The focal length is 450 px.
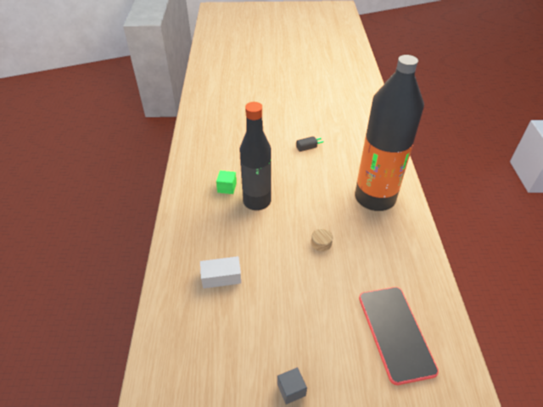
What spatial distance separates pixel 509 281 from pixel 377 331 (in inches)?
53.24

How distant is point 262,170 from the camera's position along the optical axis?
839mm

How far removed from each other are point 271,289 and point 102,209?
152.8cm

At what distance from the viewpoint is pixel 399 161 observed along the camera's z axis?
2.686ft

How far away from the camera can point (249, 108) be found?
2.501ft

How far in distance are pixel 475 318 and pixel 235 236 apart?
4.069 feet

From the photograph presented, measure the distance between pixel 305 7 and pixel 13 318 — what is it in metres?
1.578

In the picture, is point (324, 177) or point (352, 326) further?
point (324, 177)

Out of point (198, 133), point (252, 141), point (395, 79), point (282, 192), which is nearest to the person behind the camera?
point (395, 79)

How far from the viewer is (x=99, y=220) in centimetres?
204.2

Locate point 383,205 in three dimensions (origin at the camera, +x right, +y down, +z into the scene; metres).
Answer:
(0.226, 0.004, 0.901)

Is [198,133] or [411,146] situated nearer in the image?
[411,146]

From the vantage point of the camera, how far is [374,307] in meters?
0.751

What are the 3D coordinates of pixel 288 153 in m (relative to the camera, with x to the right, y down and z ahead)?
(0.040, -0.115, 1.037)

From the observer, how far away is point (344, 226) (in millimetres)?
884

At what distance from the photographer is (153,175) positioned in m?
2.244

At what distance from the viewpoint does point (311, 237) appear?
83.9 centimetres

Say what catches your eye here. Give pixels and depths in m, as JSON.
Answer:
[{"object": "cylinder", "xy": [321, 240], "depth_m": 0.833}, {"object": "bottle", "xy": [389, 137], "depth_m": 0.779}, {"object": "block", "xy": [221, 272], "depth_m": 0.773}]
